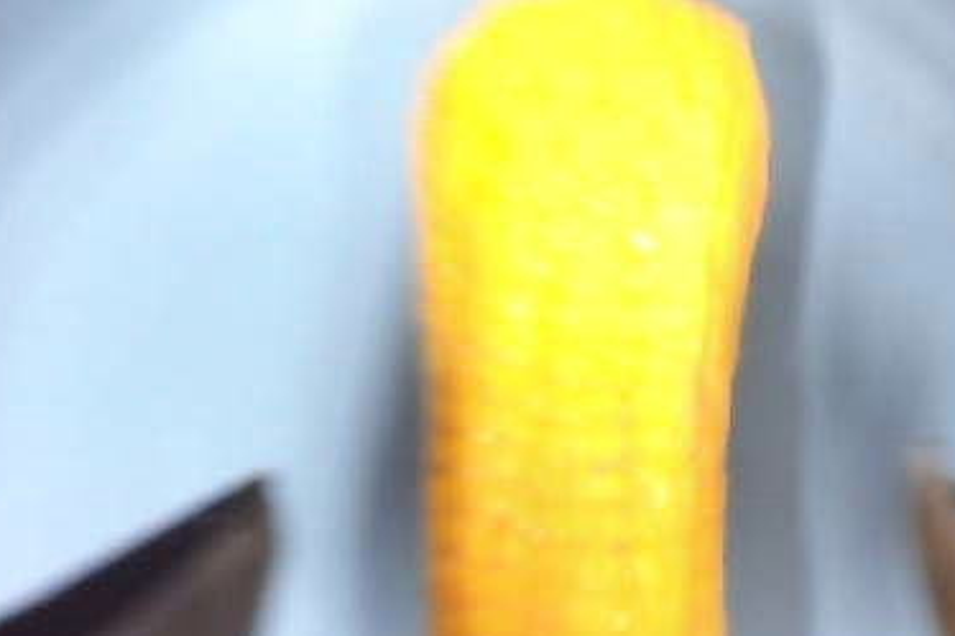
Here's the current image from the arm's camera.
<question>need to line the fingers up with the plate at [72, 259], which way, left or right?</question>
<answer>The plate at [72, 259]? left.</answer>
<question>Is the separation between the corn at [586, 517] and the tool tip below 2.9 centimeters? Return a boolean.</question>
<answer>true</answer>
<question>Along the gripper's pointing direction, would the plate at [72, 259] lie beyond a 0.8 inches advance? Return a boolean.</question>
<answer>true</answer>
